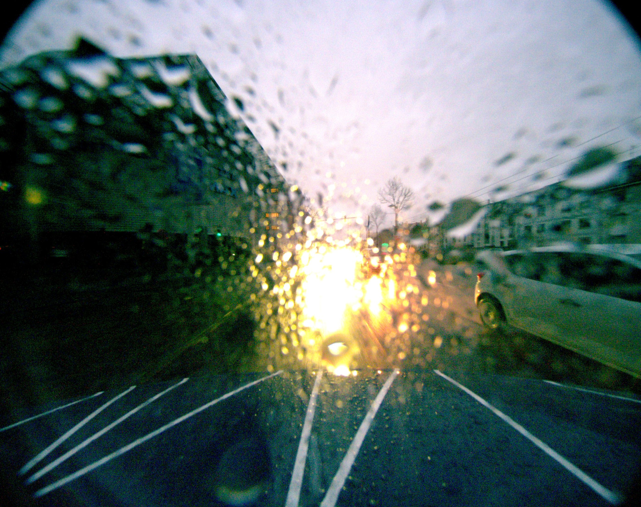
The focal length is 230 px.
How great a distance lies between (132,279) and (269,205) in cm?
4211

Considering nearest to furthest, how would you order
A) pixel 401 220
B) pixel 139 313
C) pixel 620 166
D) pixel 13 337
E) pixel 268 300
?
pixel 13 337
pixel 139 313
pixel 268 300
pixel 401 220
pixel 620 166

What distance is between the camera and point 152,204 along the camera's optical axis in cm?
2597

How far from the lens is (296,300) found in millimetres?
7768

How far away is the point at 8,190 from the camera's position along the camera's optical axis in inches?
1228

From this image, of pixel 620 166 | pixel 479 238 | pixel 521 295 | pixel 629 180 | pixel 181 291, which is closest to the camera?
pixel 521 295

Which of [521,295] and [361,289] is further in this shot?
[361,289]

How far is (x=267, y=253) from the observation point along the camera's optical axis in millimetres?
52924

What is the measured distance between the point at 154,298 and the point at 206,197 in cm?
433

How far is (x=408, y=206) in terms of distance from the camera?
79.0ft

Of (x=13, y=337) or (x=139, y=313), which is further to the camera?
(x=139, y=313)

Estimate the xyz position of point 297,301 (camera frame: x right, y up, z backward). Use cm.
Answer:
(-83, -154, -762)

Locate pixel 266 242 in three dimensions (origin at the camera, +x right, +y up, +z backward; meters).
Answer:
(-12.98, 3.08, -52.88)

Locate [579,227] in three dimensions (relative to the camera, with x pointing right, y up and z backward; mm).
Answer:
(41462, 4589, -36232)

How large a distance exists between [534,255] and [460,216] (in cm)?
4456

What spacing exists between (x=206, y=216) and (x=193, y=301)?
1043 inches

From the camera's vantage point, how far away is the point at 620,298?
2.38 meters

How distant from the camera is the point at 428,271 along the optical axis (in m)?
14.9

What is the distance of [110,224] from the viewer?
24.5m

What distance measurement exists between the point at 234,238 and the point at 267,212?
1747cm

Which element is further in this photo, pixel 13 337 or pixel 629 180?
pixel 629 180

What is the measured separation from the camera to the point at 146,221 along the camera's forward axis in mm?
25699

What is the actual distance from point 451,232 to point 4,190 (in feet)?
325
